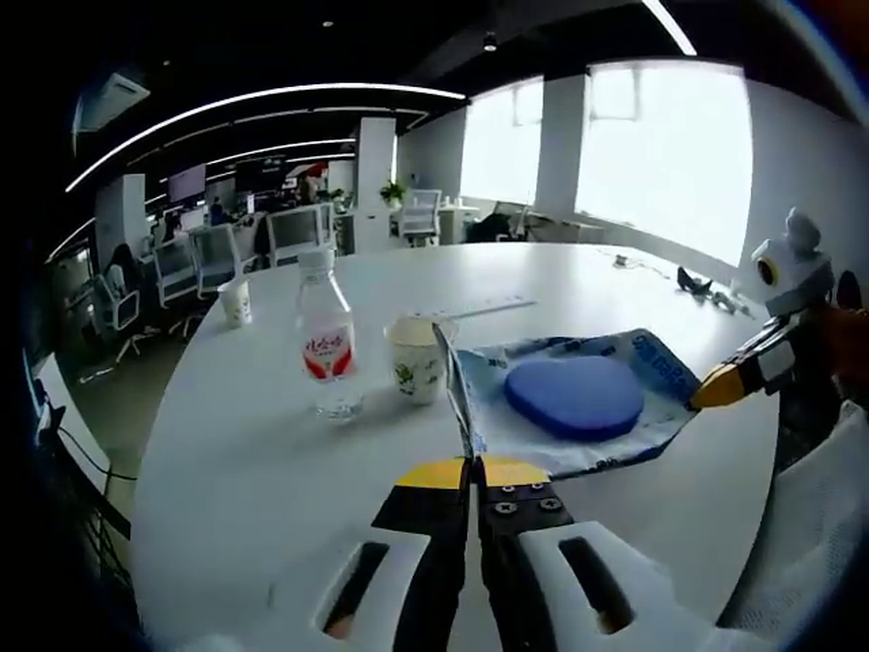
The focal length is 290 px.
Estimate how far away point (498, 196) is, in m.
3.514
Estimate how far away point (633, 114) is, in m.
1.685
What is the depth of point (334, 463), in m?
0.229
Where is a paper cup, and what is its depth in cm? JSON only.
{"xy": [417, 360], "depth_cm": 27.9}
